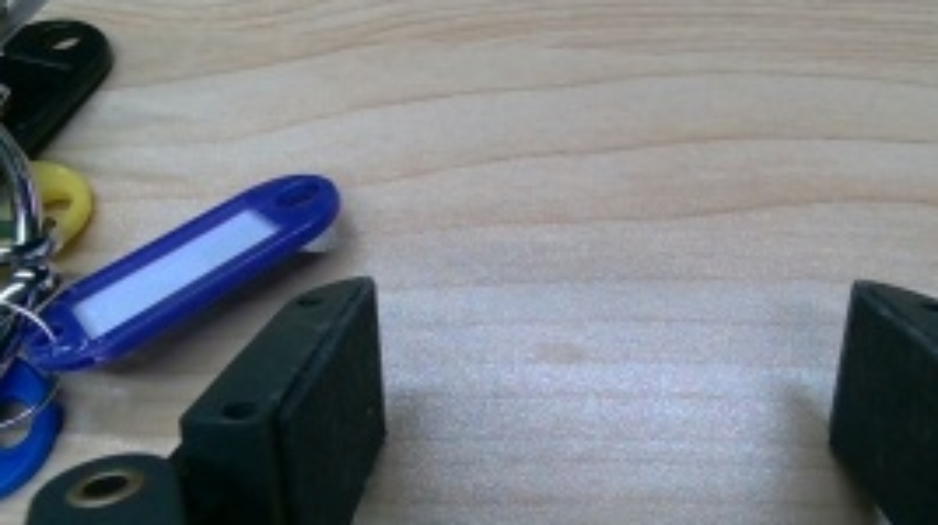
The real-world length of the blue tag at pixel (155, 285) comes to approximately 46mm.
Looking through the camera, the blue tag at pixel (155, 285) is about 108mm away.
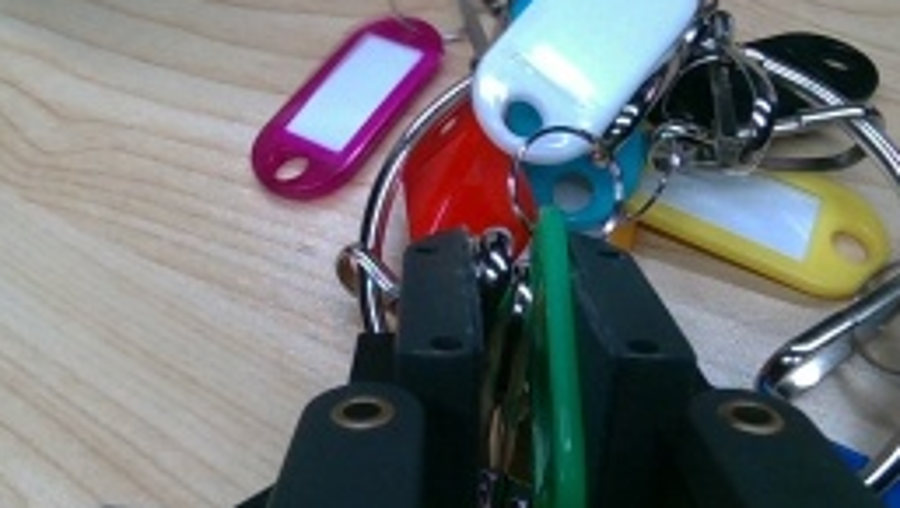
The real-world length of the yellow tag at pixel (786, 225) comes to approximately 36mm.
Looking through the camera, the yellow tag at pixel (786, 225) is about 125mm away.
